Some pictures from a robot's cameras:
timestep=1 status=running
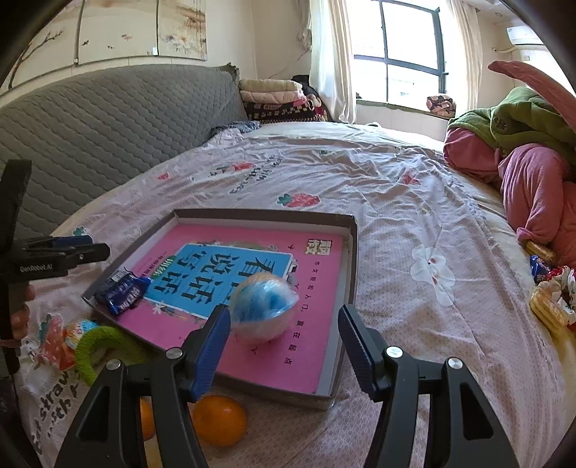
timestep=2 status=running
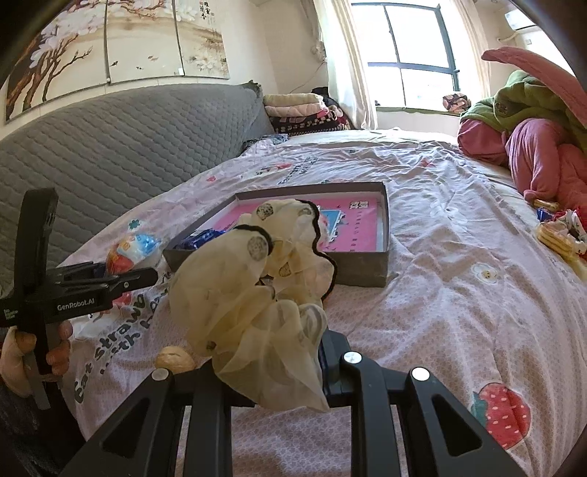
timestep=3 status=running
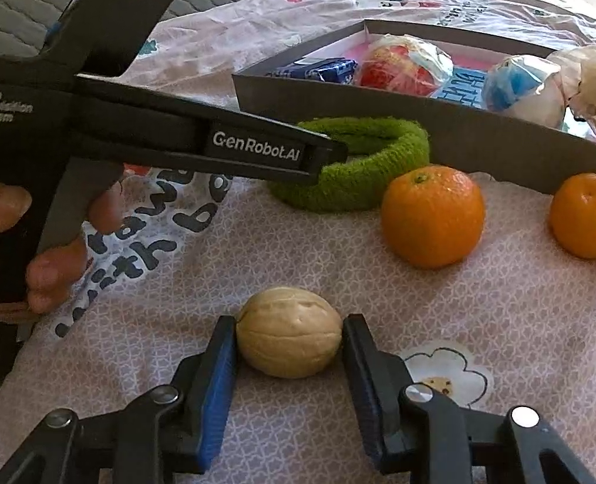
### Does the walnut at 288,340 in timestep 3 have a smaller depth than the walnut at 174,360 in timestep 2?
Yep

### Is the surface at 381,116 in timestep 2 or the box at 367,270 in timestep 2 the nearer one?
The box at 367,270 in timestep 2

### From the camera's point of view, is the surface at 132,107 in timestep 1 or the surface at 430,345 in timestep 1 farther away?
The surface at 132,107 in timestep 1

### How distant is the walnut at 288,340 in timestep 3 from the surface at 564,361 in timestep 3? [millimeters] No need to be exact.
92 millimetres

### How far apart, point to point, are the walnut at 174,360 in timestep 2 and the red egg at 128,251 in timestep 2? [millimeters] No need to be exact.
112 millimetres

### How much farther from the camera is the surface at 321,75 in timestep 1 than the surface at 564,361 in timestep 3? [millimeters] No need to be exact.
1759 millimetres

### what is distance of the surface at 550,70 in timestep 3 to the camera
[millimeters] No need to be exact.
141 millimetres

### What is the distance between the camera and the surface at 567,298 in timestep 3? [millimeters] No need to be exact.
105 millimetres

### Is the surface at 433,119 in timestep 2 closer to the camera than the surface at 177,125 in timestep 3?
Nope

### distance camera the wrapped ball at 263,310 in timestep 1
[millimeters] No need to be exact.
143 millimetres

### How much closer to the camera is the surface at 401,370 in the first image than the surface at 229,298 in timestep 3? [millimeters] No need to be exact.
75 millimetres

